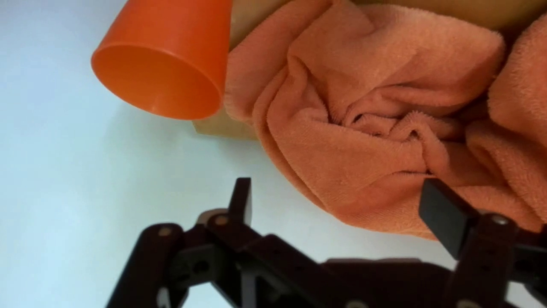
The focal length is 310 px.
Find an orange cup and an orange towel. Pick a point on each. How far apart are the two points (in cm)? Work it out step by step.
Orange cup: at (185, 25), depth ≈ 17.2 cm
Orange towel: at (356, 78), depth ≈ 21.7 cm
Gap across the image ≈ 10.7 cm
Depth gap = 21.7 − 17.2 = 4.5 cm
Distance = √(gap across the image² + depth gap²) = √(10.7² + 4.5²) = 11.6 cm
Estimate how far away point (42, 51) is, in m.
0.505
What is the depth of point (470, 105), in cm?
27.8
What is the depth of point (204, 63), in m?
0.175
